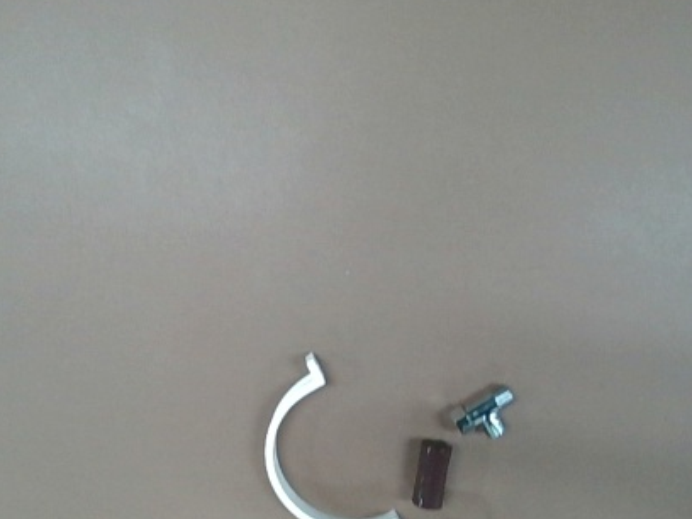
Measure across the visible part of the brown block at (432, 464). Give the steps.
Physical size ≈ 6.7 cm
Opposite edges: (425, 509), (437, 439)
Apparent size = √((437 − 425)² + (509 − 439)²) = 71 px
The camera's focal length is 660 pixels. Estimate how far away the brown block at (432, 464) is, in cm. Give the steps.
Depth = focal length × physical size ÷ apparent size = 660 × 6.7 ÷ 71 = 62.3 cm
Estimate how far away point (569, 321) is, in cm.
60.6
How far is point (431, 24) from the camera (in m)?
0.568
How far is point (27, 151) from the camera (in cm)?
60.2
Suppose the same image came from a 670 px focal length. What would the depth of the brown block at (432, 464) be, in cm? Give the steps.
Depth = focal length × physical size ÷ apparent size = 670 × 6.7 ÷ 71 = 63.2 cm
